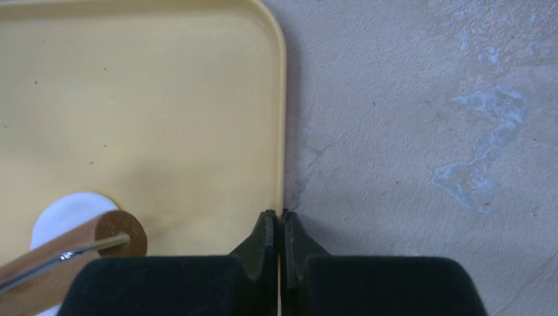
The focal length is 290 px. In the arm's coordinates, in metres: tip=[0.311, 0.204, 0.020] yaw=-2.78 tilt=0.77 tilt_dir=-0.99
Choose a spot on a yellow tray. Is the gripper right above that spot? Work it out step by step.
Yellow tray: at (142, 80)
Spot straight below the gripper: (283, 209)
Error right in the picture ≈ -0.081 m
Error up in the picture ≈ 0.070 m
Picture right, in the arm's axes = (cos(yaw), sin(yaw)) = (cos(-2.78), sin(-2.78)) = (-0.935, -0.354)
Picture up, in the arm's axes = (-sin(yaw), cos(yaw)) = (0.354, -0.935)
Move = error right * picture right + error up * picture up = -0.081 * (-0.935, -0.354) + 0.070 * (0.354, -0.935) = (0.101, -0.037) m
Goal = tip + move = (0.311, 0.204) + (0.101, -0.037) = (0.412, 0.167) m
Distance to move = sqrt(0.101^2 + (-0.037)^2) = 0.108 m
Lined up (within 0.02 m)? 0.108 >= 0.02, so no
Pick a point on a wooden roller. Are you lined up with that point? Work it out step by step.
Wooden roller: at (39, 293)
Spot straight below the gripper: (283, 209)
Error right in the picture ≈ -0.092 m
Error up in the picture ≈ -0.027 m
Picture right, in the arm's axes = (cos(yaw), sin(yaw)) = (cos(-2.78), sin(-2.78)) = (-0.935, -0.354)
Picture up, in the arm's axes = (-sin(yaw), cos(yaw)) = (0.354, -0.935)
Move = error right * picture right + error up * picture up = -0.092 * (-0.935, -0.354) + (-0.027) * (0.354, -0.935) = (0.076, 0.058) m
Goal = tip + move = (0.311, 0.204) + (0.076, 0.058) = (0.387, 0.262) m
Distance to move = sqrt(0.076^2 + 0.058^2) = 0.096 m
Lined up (within 0.02 m)? 0.096 >= 0.02, so no
